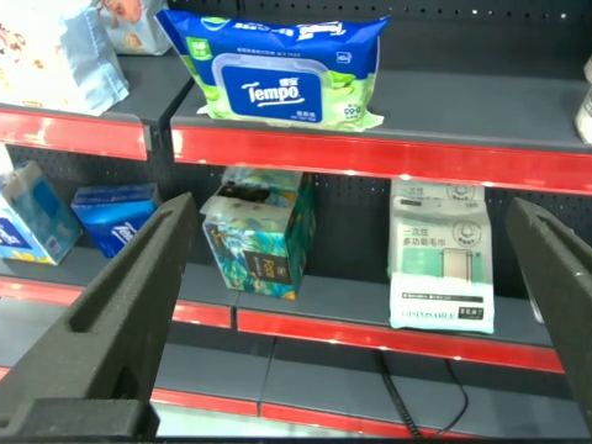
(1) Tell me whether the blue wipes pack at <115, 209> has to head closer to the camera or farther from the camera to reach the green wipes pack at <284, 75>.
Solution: closer
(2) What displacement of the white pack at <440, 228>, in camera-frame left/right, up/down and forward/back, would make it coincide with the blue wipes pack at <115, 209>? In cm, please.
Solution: left: 55.0 / up: 3.3 / back: 1.3
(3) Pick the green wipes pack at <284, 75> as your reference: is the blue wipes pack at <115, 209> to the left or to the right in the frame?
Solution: left
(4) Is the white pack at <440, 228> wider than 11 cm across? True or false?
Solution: True
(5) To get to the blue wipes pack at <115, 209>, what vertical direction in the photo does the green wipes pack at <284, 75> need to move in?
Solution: down
